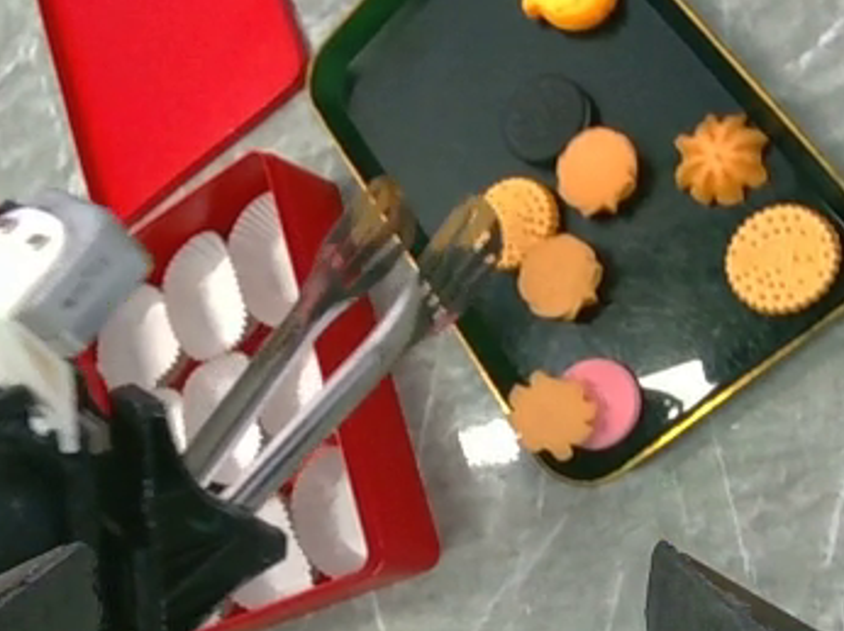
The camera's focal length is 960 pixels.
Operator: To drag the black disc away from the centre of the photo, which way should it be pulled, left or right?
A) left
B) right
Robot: B
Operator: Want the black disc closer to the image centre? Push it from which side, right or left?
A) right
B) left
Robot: A
